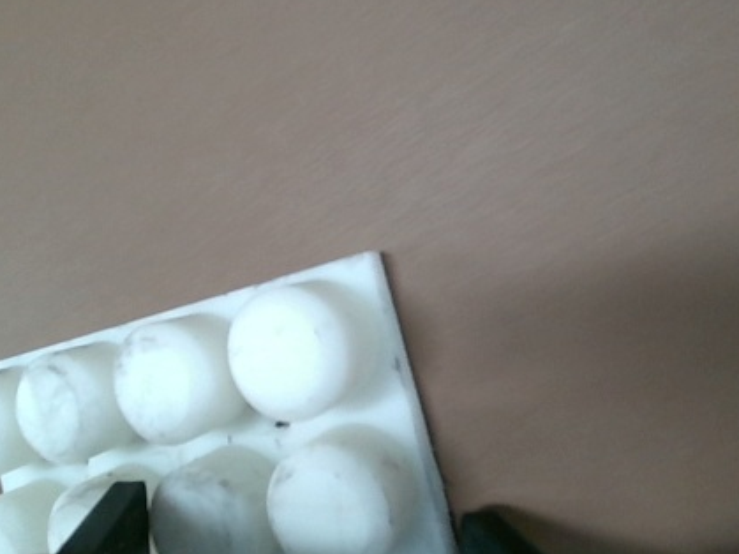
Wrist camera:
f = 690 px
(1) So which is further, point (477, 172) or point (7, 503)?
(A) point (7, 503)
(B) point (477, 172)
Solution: A
